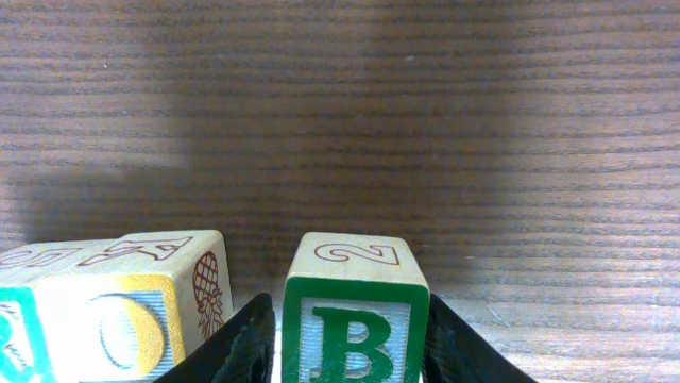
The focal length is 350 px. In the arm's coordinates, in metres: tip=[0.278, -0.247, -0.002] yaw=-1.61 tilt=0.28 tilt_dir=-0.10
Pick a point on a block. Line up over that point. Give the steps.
Block: at (357, 292)
Spot straight below the gripper: (338, 314)
Offset right in the picture: about 0.003 m
Offset up in the picture: about 0.015 m
Picture right, in the arm's axes = (cos(yaw), sin(yaw)) = (cos(-1.61), sin(-1.61)) = (-0.039, -0.999)
Picture up, in the arm's axes = (-sin(yaw), cos(yaw)) = (0.999, -0.039)
Move = offset right * picture right + offset up * picture up = 0.003 * (-0.039, -0.999) + 0.015 * (0.999, -0.039) = (0.015, -0.004) m
Target = tip + move = (0.278, -0.247) + (0.015, -0.004) = (0.293, -0.251) m
Distance to move = sqrt(0.015^2 + (-0.004)^2) = 0.016 m
Lined up before the move (within 0.02 m)? 0.016 < 0.02, so yes
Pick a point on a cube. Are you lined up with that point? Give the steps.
Cube: at (117, 303)
Spot straight below the gripper: (338, 314)
Offset right in the picture: about -0.047 m
Offset up in the picture: about 0.013 m
Picture right, in the arm's axes = (cos(yaw), sin(yaw)) = (cos(-1.61), sin(-1.61)) = (-0.039, -0.999)
Picture up, in the arm's axes = (-sin(yaw), cos(yaw)) = (0.999, -0.039)
Move = offset right * picture right + offset up * picture up = -0.047 * (-0.039, -0.999) + 0.013 * (0.999, -0.039) = (0.015, 0.046) m
Target = tip + move = (0.278, -0.247) + (0.015, 0.046) = (0.293, -0.201) m
Distance to move = sqrt(0.015^2 + 0.046^2) = 0.048 m
Lined up (within 0.02 m)? 0.048 >= 0.02, so no
